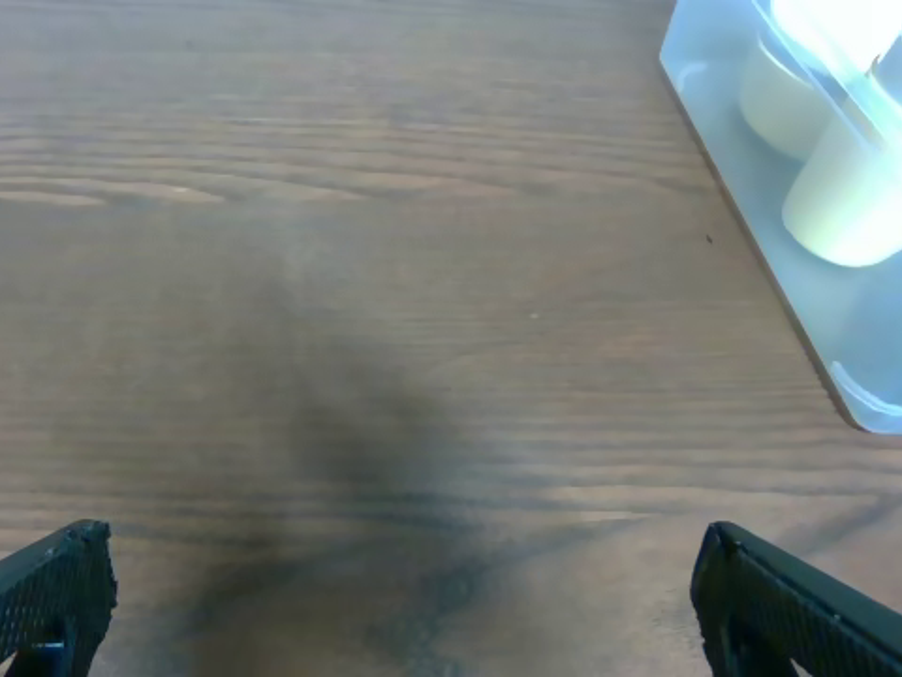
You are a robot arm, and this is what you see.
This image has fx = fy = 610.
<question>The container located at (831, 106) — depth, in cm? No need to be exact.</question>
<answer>26 cm.</answer>
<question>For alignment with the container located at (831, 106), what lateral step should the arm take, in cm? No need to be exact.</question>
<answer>19 cm to the right.</answer>
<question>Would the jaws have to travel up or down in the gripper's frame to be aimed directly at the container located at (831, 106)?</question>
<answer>Up.</answer>
